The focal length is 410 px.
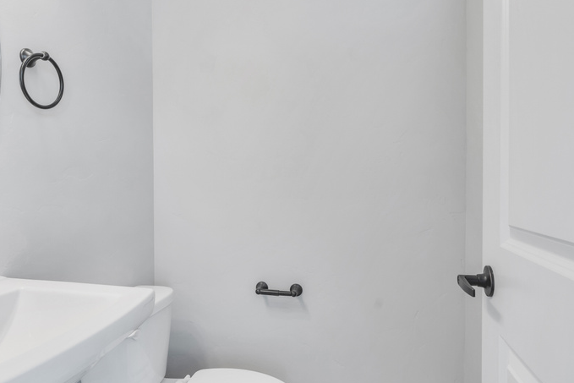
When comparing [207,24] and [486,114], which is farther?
[207,24]

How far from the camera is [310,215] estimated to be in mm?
1741

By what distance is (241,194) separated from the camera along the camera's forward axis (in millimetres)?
1786

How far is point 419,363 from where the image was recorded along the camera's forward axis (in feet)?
5.47

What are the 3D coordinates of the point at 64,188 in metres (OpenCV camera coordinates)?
(-0.74, -0.01, 1.31)

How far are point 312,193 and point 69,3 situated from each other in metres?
1.13

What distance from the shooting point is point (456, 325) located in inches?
64.6

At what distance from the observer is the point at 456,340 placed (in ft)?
5.39

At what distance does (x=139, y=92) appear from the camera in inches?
68.6

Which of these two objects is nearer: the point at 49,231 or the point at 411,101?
the point at 49,231

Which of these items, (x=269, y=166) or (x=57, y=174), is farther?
(x=269, y=166)

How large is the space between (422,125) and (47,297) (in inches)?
55.9

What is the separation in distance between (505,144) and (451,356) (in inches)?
47.4

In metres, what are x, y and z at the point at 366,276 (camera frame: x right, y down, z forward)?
(0.32, 0.35, 1.70)

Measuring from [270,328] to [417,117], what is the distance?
1077 mm

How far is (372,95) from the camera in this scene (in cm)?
169

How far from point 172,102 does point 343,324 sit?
4.05 feet

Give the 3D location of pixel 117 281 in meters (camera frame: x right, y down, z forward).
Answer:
(-0.68, 0.36, 1.57)

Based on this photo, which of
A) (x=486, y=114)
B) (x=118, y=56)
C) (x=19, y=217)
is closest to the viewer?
(x=486, y=114)

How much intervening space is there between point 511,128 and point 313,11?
4.07 ft

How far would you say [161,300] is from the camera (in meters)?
1.38

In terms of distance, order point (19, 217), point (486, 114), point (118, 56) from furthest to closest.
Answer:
point (118, 56), point (19, 217), point (486, 114)

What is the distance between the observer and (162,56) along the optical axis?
184cm
